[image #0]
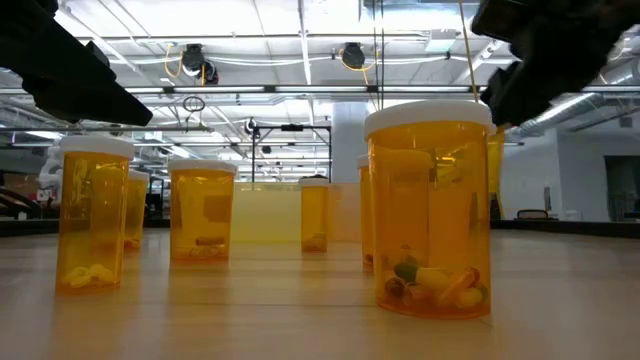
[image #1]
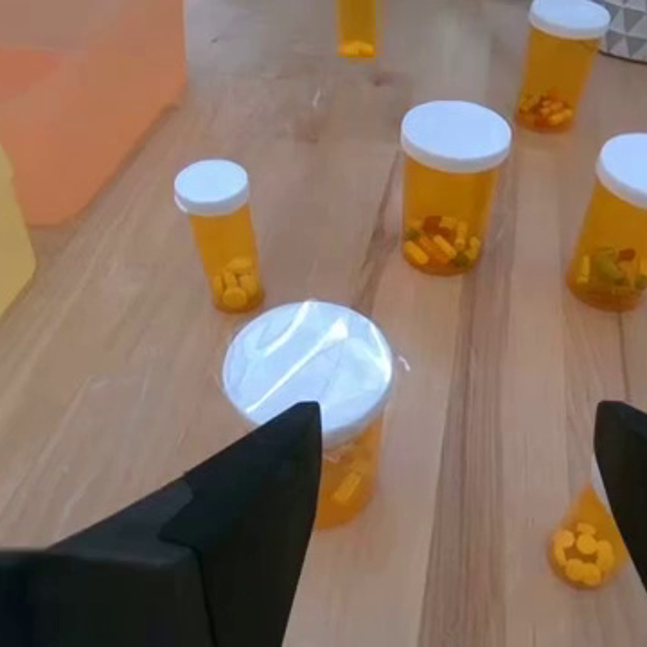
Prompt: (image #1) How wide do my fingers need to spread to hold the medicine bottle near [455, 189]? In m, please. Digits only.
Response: 0.038

